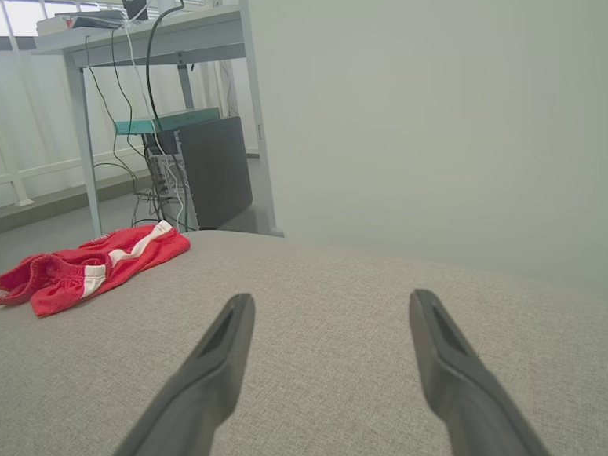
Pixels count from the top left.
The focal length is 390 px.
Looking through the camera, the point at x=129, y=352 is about 36 cm away.
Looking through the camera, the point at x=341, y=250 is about 56 cm away.
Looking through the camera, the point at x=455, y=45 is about 68 cm away.
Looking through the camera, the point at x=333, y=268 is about 49 cm away.
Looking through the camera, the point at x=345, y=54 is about 80 cm away.
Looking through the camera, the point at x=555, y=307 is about 36 cm away.
